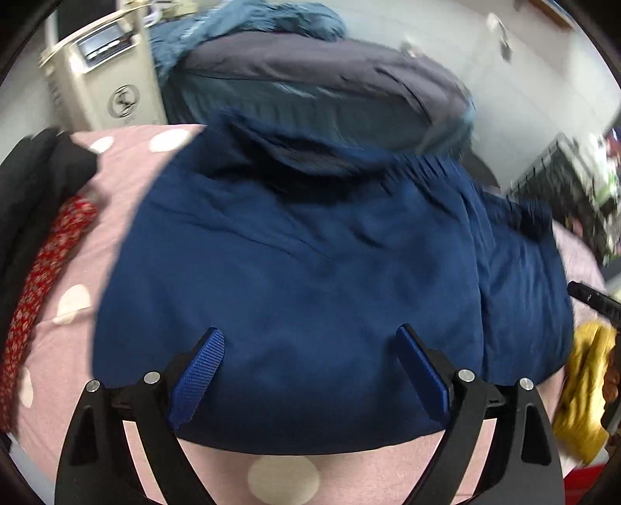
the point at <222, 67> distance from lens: 0.722 meters
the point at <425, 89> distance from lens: 0.497 meters
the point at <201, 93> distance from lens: 0.895 meters
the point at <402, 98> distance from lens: 0.534 meters
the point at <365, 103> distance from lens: 0.617 meters
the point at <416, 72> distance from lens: 0.522 meters
